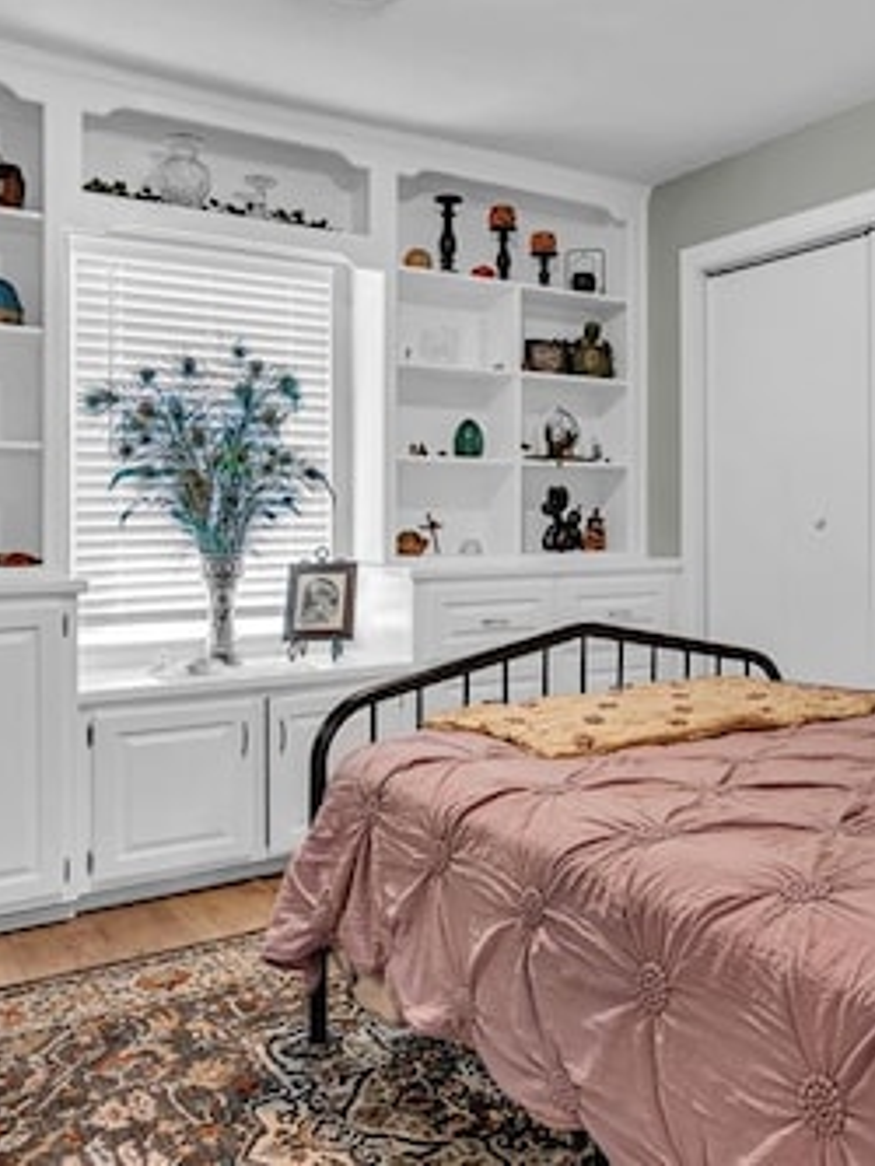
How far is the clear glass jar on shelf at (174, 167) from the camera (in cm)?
380.7
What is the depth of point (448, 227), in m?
4.402
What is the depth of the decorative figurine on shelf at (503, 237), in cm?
448.4
